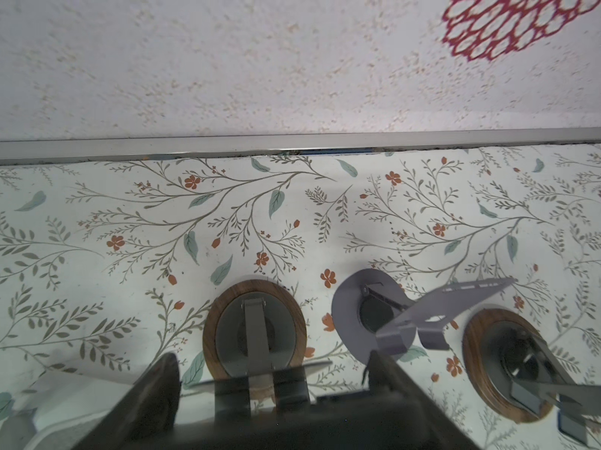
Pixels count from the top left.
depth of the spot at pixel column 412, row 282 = 28.1cm
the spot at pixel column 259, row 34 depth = 22.0cm
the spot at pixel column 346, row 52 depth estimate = 25.6cm
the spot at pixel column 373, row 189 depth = 30.9cm
